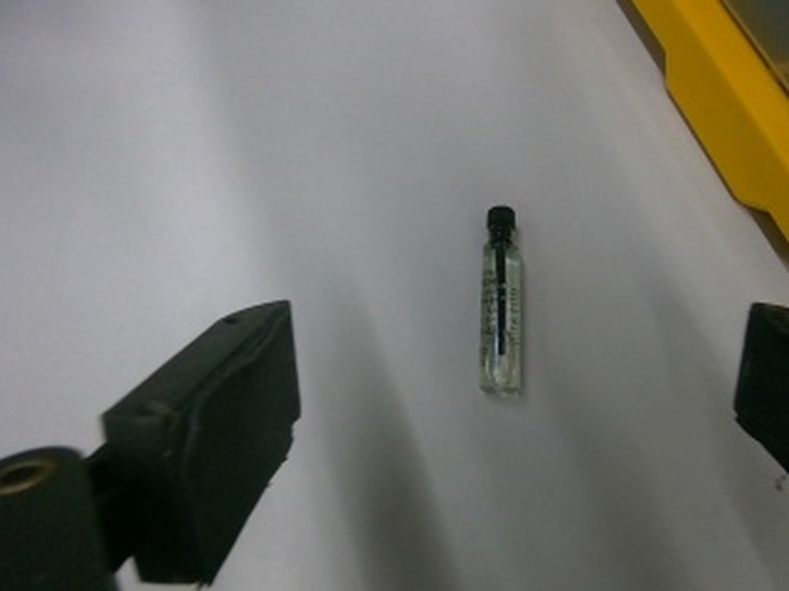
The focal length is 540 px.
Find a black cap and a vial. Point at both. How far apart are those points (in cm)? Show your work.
Black cap: pixel (501, 215), depth ≈ 15.1 cm
Vial: pixel (501, 279), depth ≈ 14.5 cm
Offset across the image ≈ 1.8 cm
Depth offset = 15.1 − 14.5 = 0.6 cm
Total distance = √(offset across the image² + depth offset²) = √(1.8² + 0.6²) = 1.9 cm
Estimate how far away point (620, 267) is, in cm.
15.8
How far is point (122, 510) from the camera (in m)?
0.06
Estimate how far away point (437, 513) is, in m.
0.13
